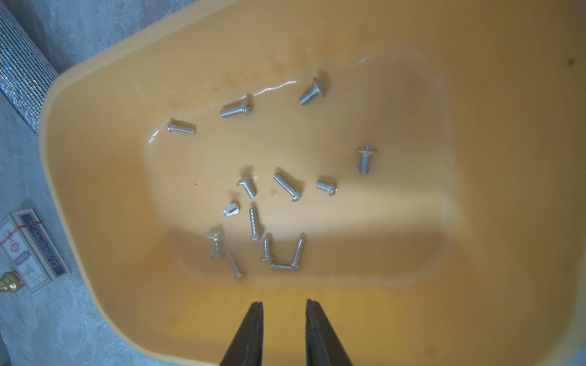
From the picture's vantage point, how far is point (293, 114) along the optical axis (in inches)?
5.43

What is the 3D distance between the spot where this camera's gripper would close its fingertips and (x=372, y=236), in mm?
79

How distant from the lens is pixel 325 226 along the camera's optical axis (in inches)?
5.86

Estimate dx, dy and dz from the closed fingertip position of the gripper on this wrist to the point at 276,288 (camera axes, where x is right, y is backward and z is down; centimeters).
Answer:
(-0.7, -7.7, 2.4)

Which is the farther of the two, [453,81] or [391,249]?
[391,249]

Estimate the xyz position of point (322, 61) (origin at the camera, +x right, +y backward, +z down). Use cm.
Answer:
(2.3, -12.6, -7.5)

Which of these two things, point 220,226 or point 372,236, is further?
point 220,226

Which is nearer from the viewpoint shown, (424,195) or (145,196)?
(424,195)

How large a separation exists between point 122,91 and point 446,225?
21.4 centimetres

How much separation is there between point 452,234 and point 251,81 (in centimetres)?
15.7

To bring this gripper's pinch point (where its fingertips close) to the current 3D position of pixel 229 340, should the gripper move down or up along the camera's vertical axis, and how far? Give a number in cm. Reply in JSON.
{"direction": "down", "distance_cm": 4.6}

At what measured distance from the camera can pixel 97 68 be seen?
10.5 centimetres

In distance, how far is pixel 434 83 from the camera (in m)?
0.114

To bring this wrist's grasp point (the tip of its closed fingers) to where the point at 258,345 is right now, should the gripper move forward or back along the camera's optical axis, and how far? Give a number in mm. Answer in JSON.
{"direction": "back", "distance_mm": 22}

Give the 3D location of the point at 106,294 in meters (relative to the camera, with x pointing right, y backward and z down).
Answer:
(-0.124, -0.143, 0.065)

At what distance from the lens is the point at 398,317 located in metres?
0.136

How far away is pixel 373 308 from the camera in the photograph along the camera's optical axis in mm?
144

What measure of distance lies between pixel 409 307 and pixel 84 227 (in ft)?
0.743

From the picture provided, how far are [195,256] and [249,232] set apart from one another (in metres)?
0.065

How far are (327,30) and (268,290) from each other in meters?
0.176

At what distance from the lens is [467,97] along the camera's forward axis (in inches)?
4.28

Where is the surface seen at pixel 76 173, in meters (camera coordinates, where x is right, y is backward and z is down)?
(-0.138, -0.137, -0.013)

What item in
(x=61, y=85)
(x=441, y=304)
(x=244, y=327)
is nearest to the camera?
(x=244, y=327)

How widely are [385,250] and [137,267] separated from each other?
192mm

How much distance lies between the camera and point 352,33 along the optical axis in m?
0.114

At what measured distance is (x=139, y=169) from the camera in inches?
6.90

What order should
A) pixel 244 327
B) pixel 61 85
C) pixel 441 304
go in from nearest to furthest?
pixel 244 327 < pixel 61 85 < pixel 441 304
